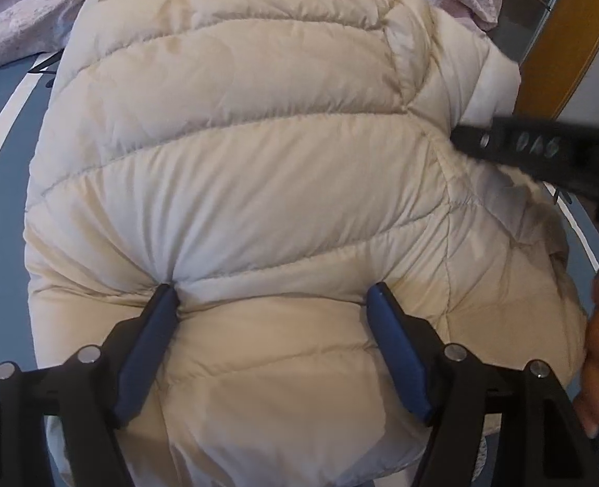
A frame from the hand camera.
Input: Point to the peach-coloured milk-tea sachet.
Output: Not in view.
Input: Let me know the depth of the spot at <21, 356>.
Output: ~11.6 cm.
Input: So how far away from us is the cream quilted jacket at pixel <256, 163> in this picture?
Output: ~10.2 cm.
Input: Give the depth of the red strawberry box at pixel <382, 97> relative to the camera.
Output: No red strawberry box in view.
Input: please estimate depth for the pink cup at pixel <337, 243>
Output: Not in this picture.
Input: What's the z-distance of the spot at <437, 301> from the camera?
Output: ~13.0 cm.
